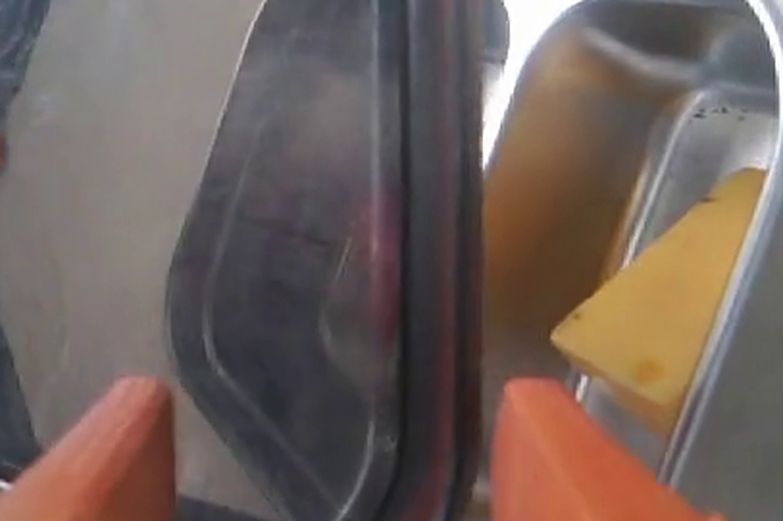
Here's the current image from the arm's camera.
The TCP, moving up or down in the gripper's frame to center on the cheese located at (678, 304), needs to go 23 millimetres down.
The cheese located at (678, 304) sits 114 millimetres from the gripper's fingertips.
